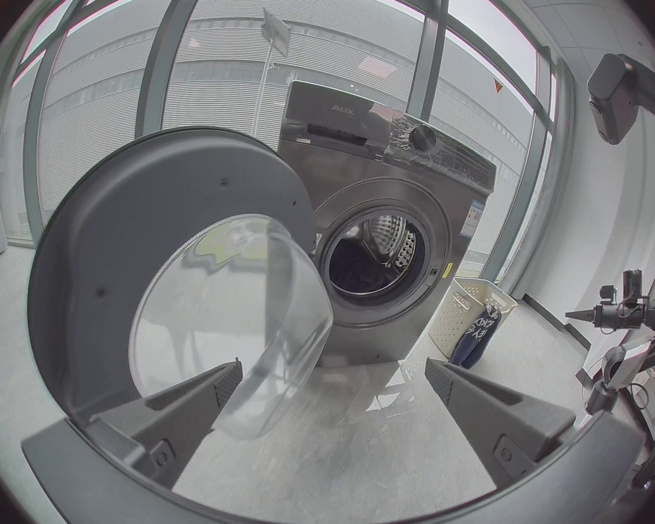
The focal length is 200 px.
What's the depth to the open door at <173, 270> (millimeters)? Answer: 133
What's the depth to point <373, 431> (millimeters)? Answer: 495
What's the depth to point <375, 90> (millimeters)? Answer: 877
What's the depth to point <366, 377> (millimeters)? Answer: 687
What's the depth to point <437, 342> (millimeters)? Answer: 890
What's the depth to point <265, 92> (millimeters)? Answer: 811
